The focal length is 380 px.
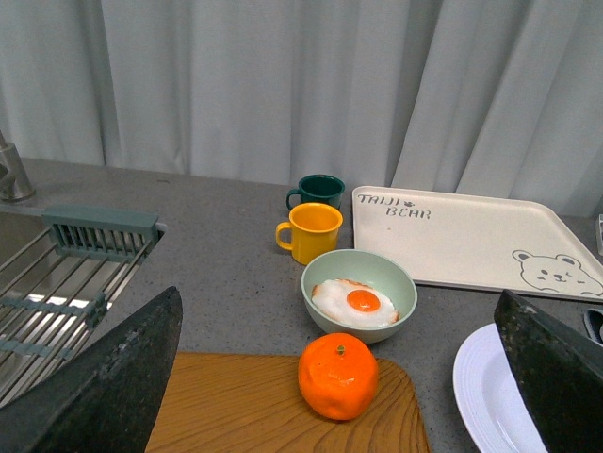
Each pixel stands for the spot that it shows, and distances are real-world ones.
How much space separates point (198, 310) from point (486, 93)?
569 millimetres

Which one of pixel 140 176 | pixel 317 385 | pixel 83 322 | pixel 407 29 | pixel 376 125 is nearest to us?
pixel 317 385

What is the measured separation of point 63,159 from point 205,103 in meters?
0.356

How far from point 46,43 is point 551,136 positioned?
893 mm

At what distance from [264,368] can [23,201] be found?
579 mm

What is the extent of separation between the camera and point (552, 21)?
54.0 cm

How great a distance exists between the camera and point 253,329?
441 millimetres

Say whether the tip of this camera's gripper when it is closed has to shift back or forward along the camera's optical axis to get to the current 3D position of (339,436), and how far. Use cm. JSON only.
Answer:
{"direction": "forward", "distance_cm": 22.8}

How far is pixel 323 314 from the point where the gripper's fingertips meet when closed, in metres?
0.306

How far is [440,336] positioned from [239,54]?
0.532 meters

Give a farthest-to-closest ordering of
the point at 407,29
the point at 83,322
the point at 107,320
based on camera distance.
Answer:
the point at 407,29 → the point at 83,322 → the point at 107,320

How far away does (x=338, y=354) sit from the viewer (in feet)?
1.089

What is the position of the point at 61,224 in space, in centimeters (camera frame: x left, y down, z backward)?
(40.5, -1.3, -63.1)

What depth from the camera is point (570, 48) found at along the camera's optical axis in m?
0.568

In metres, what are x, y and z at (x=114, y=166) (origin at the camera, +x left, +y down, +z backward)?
(0.397, -0.139, -0.794)

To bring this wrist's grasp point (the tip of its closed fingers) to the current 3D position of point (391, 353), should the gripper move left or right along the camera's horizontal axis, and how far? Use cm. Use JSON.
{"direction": "right", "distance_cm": 9.2}

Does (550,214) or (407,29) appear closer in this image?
(407,29)

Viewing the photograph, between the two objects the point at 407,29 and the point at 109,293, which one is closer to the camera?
the point at 109,293

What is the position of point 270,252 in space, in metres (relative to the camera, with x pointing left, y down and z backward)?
(0.046, 0.031, -0.569)

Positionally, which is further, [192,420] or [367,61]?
[367,61]

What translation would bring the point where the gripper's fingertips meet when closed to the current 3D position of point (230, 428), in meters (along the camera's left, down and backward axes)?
(0.073, 0.155, -0.228)

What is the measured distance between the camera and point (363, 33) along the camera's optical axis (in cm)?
58.3

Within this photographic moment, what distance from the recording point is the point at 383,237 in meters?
0.613

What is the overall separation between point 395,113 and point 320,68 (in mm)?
151

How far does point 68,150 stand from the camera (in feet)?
2.544

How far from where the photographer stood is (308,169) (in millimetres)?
731

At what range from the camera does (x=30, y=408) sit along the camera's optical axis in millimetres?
60
